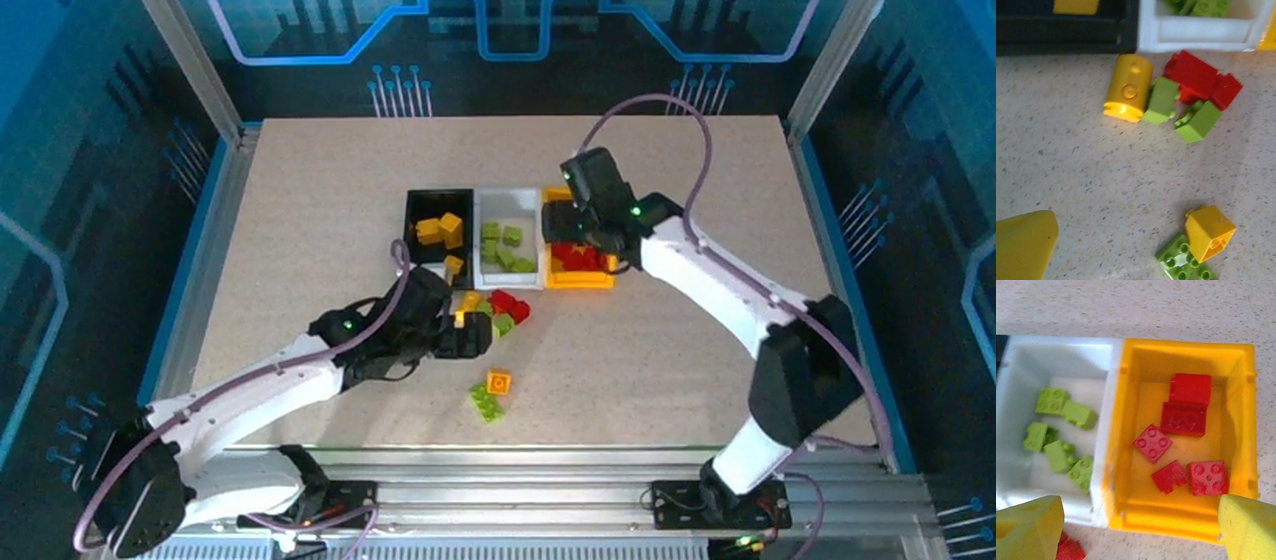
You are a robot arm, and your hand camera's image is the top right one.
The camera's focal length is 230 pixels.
Q: left or right of the jaws: the yellow cylinder near (1129, 87)
A: left
Q: left or right of the jaws: the green plate near (1180, 265)
A: right
Q: left or right of the jaws: the orange brick near (1209, 233)
A: right
